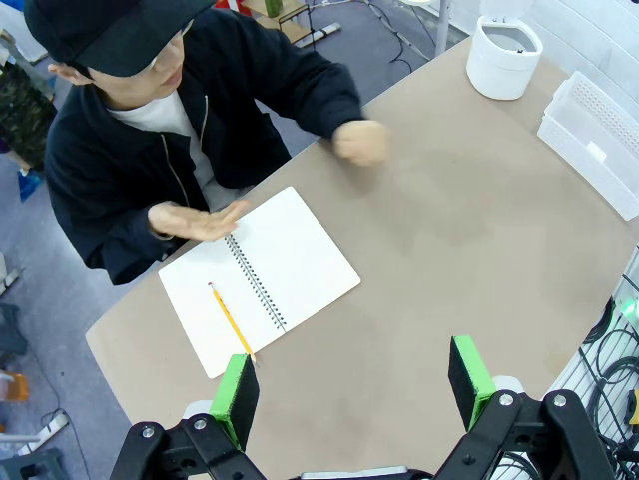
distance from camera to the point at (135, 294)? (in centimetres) The camera sees the point at (135, 294) at a depth of 58.3 centimetres.
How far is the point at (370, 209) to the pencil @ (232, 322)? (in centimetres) The distance separating the point at (370, 209) and the pencil @ (232, 322) is roughly 29.0 centimetres.
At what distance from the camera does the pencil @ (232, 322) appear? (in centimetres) The z-distance from the camera to the pencil @ (232, 322) is 54.5 centimetres.
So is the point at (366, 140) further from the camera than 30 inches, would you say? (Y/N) N
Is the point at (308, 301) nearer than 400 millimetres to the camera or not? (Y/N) N
